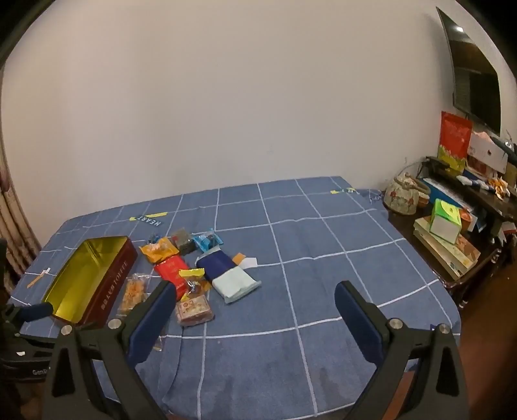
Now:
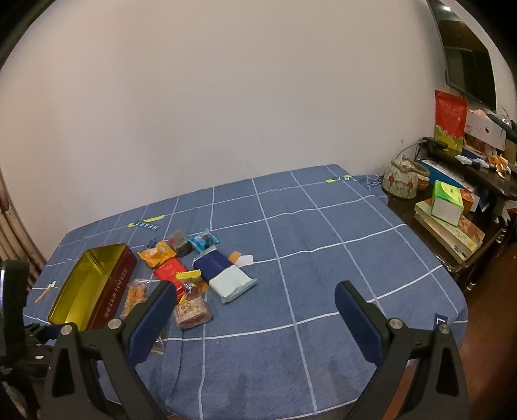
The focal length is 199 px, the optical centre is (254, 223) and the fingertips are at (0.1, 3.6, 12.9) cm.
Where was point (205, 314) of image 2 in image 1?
[207, 313]
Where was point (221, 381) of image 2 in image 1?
[222, 381]
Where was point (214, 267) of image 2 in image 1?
[218, 267]
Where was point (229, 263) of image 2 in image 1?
[234, 264]
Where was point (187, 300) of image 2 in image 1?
[190, 298]
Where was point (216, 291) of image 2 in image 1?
[218, 291]
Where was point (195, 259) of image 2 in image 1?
[198, 258]
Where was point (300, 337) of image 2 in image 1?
[302, 340]
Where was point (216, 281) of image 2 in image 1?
[220, 281]
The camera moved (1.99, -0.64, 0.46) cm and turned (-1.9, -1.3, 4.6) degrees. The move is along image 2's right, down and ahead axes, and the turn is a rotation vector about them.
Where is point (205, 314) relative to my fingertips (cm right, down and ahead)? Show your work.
Match in image 1: (207, 313)
Lens distortion: too large to triangulate
Depth: about 25.0 cm
Right of the camera: about -6.9 cm
Down from the camera: about 12.7 cm
From the fingertips = (right, down, depth) - fingertips = (-6.9, 12.7, 25.0) - (0.1, 3.6, 12.9) = (-7.0, 9.1, 12.1) cm
Between the fingers? no
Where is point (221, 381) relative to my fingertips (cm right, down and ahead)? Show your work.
Match in image 1: (222, 381)
Lens distortion: too large to triangulate
Depth: about 18.2 cm
Right of the camera: about -4.0 cm
Down from the camera: about 19.2 cm
From the fingertips = (right, down, depth) - fingertips = (-4.0, 19.2, 18.2) - (0.1, 3.6, 12.9) = (-4.1, 15.6, 5.3) cm
Between the fingers? no
